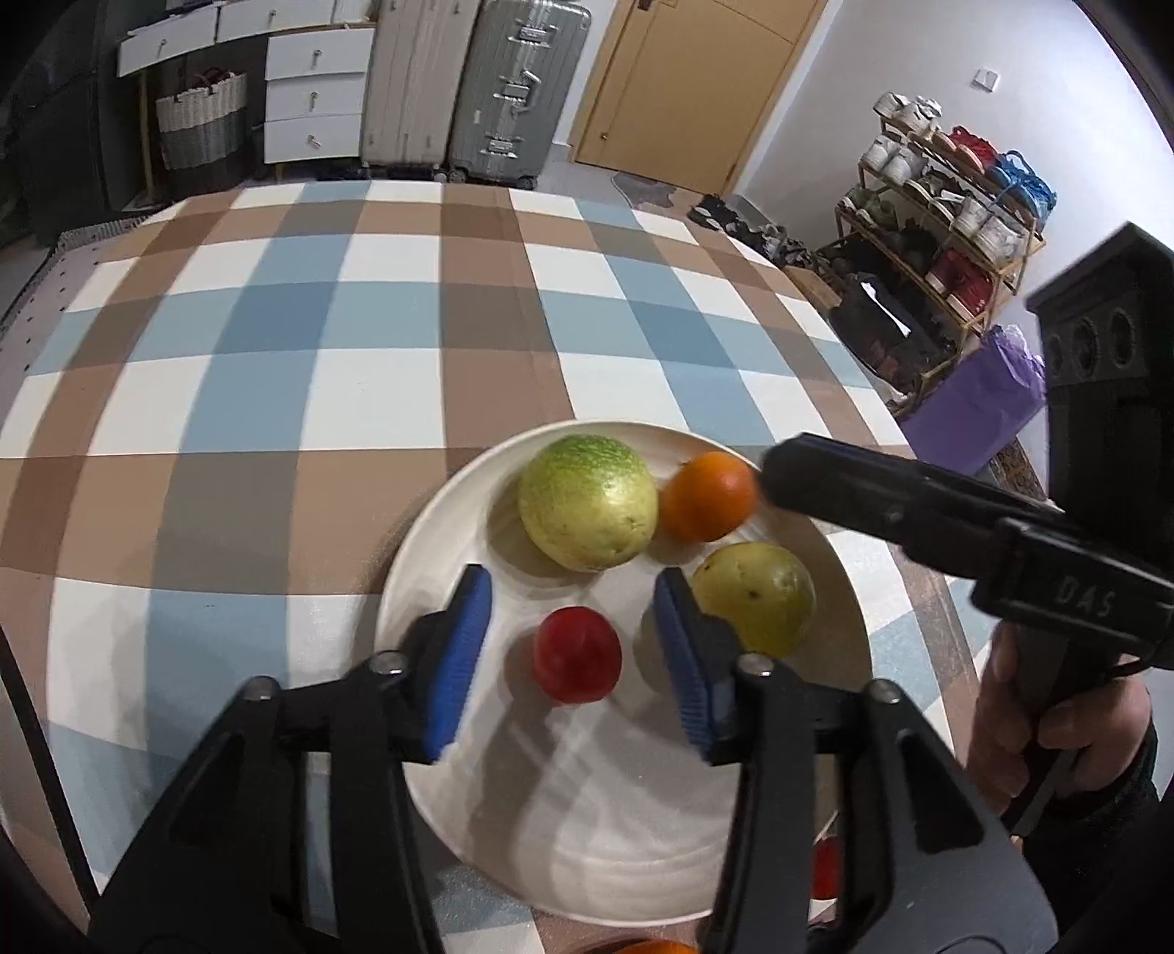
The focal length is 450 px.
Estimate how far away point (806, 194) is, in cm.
170.8
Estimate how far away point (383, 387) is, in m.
0.202
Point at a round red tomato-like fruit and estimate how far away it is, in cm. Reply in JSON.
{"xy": [577, 643], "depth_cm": 12.7}
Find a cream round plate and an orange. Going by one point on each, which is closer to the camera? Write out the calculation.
Cream round plate: at (593, 813), depth: about 11.9 cm
Orange: at (711, 494), depth: about 17.3 cm
Comparison: 11.9 < 17.3
Answer: cream round plate
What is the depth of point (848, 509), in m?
0.105
